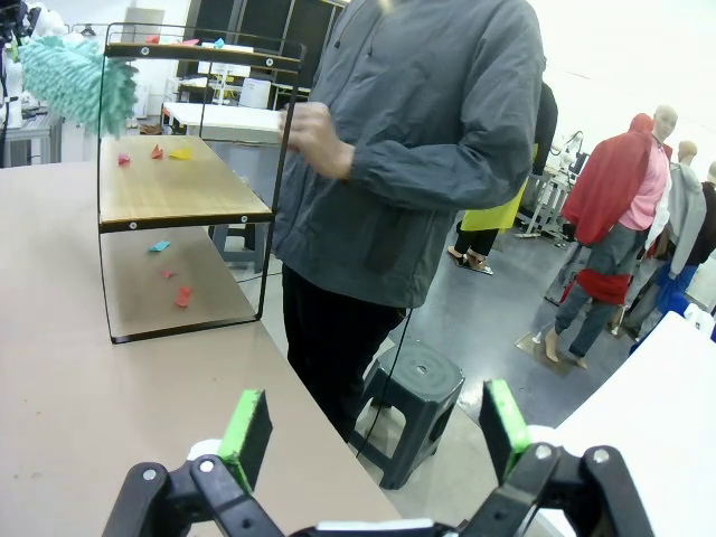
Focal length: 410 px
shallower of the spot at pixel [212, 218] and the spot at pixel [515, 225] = The spot at pixel [212, 218].
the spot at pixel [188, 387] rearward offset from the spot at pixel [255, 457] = 300 millimeters.
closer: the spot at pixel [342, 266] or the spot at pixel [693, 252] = The spot at pixel [342, 266].
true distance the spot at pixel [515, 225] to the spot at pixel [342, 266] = 4615 millimeters.
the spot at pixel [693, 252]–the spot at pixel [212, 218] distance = 3402 millimeters.
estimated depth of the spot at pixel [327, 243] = 682 millimeters.
